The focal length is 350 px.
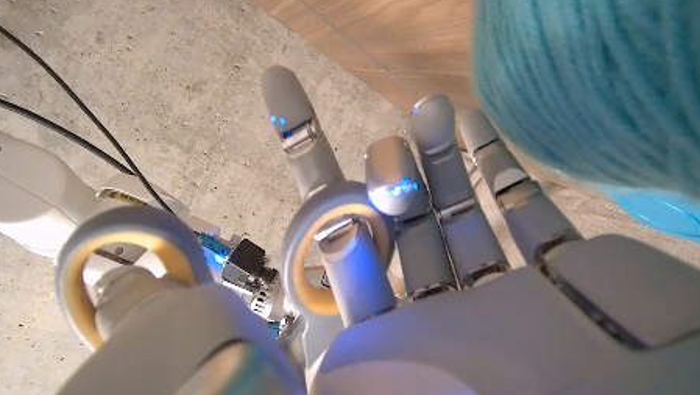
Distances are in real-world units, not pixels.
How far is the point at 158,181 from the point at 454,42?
0.62m

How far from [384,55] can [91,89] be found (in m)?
0.51

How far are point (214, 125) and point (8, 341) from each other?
537 mm

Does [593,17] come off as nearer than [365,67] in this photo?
Yes

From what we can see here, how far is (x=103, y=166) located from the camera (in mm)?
687

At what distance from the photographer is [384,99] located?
82.0 centimetres

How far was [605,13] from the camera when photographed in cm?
6.7

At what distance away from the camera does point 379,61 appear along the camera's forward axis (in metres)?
0.55

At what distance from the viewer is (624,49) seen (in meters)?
0.07

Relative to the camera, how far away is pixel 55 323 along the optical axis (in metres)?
0.74

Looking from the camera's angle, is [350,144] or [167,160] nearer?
[167,160]

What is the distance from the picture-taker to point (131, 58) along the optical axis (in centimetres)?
65.1

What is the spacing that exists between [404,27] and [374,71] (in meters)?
0.25

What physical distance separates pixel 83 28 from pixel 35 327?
52.4cm

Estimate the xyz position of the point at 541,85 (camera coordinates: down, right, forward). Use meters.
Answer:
(-0.029, 0.054, 0.093)

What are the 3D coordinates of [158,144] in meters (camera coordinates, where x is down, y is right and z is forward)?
(-0.092, -0.359, 0.704)

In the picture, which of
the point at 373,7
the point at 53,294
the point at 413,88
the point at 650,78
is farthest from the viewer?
the point at 53,294

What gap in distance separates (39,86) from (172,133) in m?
0.20

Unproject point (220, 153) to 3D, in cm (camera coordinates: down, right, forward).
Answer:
(-8.1, -25.9, 74.3)

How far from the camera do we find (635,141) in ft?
0.25

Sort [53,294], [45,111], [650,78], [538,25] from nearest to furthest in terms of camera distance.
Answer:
[650,78]
[538,25]
[45,111]
[53,294]

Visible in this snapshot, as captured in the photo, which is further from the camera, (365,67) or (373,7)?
(365,67)

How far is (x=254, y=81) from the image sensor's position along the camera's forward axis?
0.72 m
